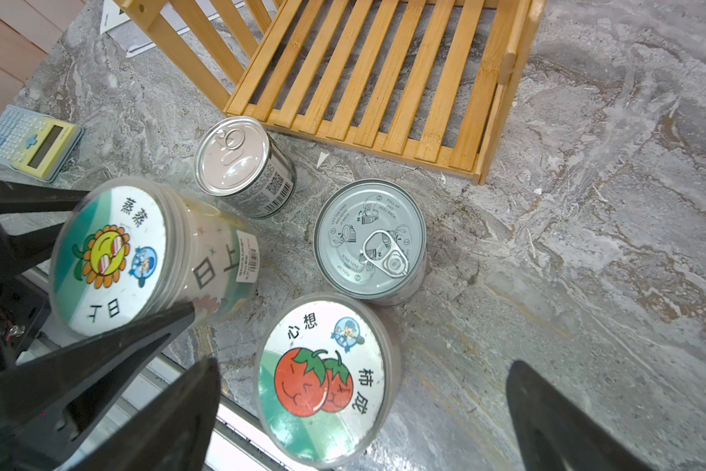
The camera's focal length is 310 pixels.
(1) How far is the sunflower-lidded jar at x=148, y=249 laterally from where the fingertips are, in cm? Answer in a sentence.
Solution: The horizontal offset in the image from the tool tip to the sunflower-lidded jar at x=148, y=249 is 11.3cm to the left.
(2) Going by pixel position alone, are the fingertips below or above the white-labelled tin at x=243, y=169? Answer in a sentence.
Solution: In the image, the fingertips are below the white-labelled tin at x=243, y=169.
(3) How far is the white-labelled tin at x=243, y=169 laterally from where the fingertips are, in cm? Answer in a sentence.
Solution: The horizontal offset in the image from the tool tip to the white-labelled tin at x=243, y=169 is 10.7cm to the left.
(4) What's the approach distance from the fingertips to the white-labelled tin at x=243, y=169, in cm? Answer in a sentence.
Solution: The approach-axis offset between the TCP and the white-labelled tin at x=243, y=169 is 19.2cm.
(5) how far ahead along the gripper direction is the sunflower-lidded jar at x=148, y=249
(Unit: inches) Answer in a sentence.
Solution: The sunflower-lidded jar at x=148, y=249 lies ahead of the gripper tips, along the gripper axis, by 2.8in.
